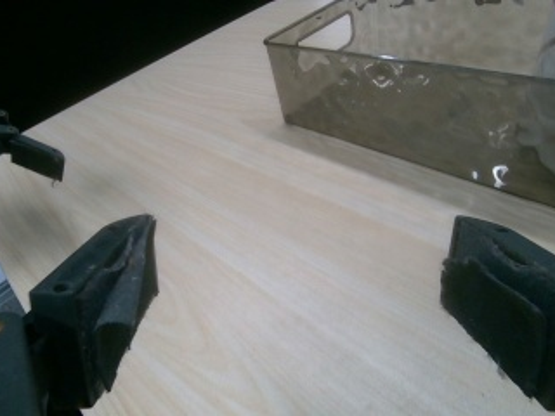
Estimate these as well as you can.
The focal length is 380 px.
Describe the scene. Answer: Two dark gripper fingers, worn at the edges, reach over a pale wood-grain tabletop. A translucent, smoky-coloured bin with a handle cutout sits at the upper right, and another dark piece juts in from the left edge. The area beyond the table at the upper left is black.
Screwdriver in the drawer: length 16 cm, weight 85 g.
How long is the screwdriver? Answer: The screwdriver is 16 cm long.
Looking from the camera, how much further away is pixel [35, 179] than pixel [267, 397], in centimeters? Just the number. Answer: 20.3
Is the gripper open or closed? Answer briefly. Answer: It is open.
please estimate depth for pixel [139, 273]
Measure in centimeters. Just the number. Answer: 8.0
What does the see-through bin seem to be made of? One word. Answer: Plastic
